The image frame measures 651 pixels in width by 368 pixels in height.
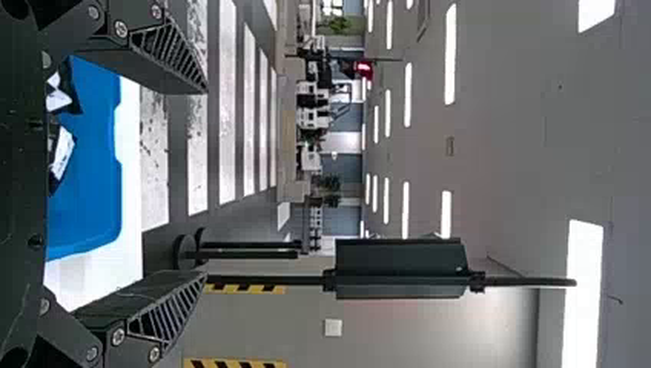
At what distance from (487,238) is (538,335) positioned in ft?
3.175

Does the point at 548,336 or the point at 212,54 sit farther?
the point at 212,54

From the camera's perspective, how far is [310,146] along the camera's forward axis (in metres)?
9.300

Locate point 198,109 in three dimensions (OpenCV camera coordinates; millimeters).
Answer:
(-1049, -598, 2731)

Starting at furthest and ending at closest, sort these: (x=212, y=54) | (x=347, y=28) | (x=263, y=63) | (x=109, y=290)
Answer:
(x=347, y=28), (x=263, y=63), (x=212, y=54), (x=109, y=290)

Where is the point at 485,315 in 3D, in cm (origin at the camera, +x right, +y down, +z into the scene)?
(116.0, 97.0, 239.7)

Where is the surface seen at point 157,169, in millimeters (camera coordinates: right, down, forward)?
(-1065, -80, 2089)

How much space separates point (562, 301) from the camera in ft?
7.041

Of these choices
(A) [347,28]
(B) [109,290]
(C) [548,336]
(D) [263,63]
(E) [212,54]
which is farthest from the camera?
(A) [347,28]

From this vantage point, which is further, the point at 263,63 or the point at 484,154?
the point at 263,63

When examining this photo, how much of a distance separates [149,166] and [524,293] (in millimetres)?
2687

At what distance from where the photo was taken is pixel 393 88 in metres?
7.729

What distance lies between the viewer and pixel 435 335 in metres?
2.409

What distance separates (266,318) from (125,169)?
209.8cm

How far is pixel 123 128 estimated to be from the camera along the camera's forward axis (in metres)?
0.594

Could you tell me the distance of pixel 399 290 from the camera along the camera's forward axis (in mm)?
1766

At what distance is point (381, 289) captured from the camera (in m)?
1.758

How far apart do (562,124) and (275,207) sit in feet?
16.335

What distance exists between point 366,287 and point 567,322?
55.18 inches

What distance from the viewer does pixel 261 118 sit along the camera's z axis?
16.885ft

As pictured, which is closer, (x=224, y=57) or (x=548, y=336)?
(x=548, y=336)

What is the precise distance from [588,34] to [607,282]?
1431 millimetres

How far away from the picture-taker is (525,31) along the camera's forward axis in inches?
100.86
